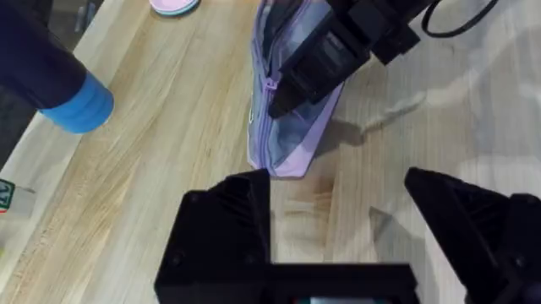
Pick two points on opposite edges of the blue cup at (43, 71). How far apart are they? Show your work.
Actual size: about 6.8 cm
Edges: (23, 98), (62, 47)
Apparent size = sqrt((62 - 23)^2 + (98 - 47)^2) = 64 px
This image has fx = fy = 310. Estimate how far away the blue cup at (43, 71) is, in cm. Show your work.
Depth = focal length * actual size / apparent size = 310 * 6.8 / 64 = 32.9 cm
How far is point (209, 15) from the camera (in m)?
0.46
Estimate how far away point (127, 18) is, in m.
0.48
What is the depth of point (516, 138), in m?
0.33
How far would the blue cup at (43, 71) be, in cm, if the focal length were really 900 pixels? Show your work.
Depth = focal length * actual size / apparent size = 900 * 6.8 / 64 = 95.6 cm
